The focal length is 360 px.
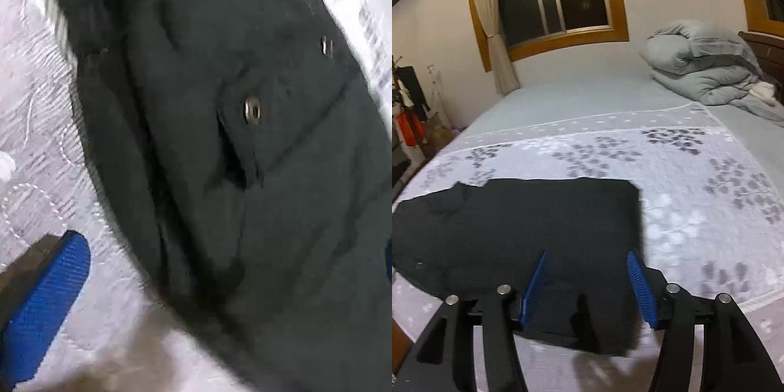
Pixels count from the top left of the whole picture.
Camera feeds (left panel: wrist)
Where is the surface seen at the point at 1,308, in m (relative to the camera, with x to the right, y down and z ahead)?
(-0.046, 0.028, 0.075)

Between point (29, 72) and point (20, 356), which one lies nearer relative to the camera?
point (20, 356)

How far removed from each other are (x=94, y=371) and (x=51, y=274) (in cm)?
7.6

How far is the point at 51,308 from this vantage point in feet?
0.298

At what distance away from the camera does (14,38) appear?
12.9 centimetres

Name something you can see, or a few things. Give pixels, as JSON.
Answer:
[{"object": "pants", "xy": [253, 124]}]

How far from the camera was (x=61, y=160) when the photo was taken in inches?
5.66

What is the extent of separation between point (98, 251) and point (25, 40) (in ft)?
0.312

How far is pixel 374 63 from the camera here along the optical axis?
427mm

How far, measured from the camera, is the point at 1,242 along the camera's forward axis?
127 millimetres

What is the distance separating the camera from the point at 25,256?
0.132m

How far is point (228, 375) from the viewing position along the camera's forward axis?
18.3cm

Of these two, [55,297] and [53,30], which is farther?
[53,30]

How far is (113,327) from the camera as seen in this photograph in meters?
0.152

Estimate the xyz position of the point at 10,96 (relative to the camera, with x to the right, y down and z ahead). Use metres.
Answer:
(-0.077, -0.037, 0.130)

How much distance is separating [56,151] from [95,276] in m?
0.055

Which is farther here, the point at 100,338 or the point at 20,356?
the point at 100,338

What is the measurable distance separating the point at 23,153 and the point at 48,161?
11 mm
